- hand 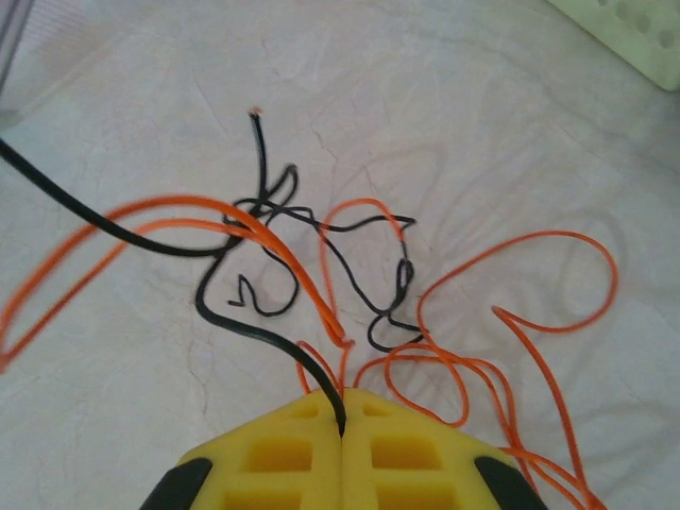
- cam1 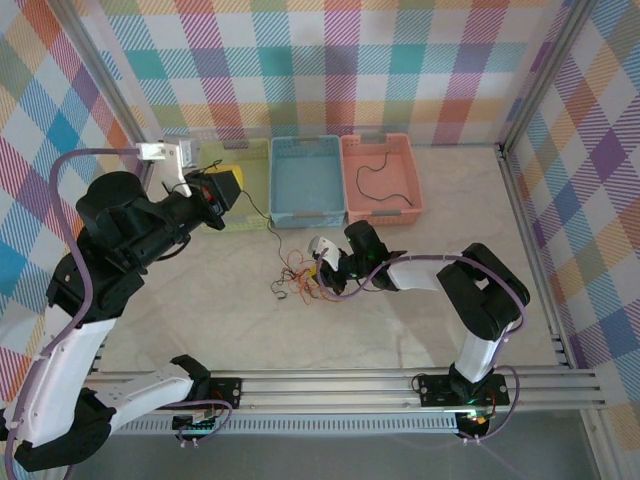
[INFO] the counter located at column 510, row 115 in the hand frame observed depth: 0.213 meters
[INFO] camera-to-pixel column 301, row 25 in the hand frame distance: 0.296 meters
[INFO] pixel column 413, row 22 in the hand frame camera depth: 0.273 meters
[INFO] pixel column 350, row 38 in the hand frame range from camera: 0.276 meters
